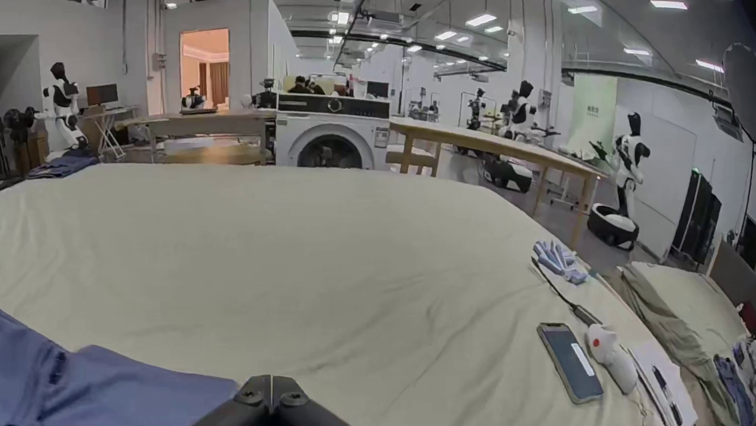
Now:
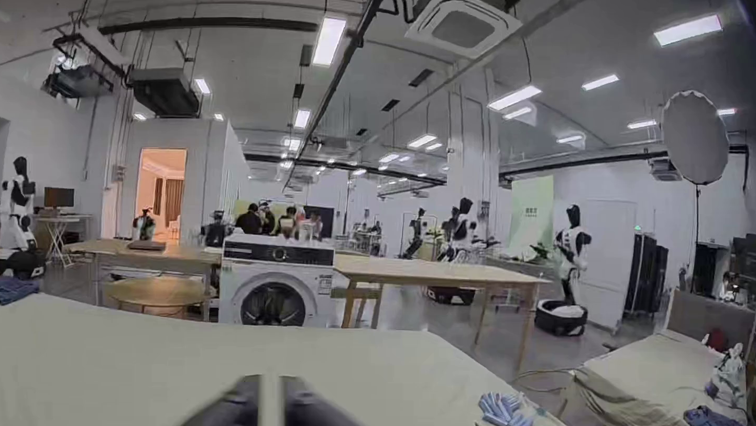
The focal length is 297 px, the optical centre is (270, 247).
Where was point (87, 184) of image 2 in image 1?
[129, 77]
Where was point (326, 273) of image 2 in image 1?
[382, 126]
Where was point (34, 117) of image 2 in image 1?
[62, 26]
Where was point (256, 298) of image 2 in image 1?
[312, 156]
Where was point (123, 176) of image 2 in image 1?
[165, 63]
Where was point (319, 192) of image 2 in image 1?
[372, 70]
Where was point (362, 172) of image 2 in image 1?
[417, 49]
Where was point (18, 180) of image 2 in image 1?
[58, 84]
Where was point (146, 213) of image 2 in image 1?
[194, 92]
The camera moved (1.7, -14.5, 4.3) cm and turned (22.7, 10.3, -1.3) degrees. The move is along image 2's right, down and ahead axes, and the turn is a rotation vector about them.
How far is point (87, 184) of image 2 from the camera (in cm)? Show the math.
Match in image 1: (129, 77)
Lens distortion: too large to triangulate
Depth ≈ 537.3 cm
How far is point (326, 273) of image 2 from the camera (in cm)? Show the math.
Match in image 1: (382, 126)
Lens distortion: too large to triangulate
Depth ≈ 150.8 cm
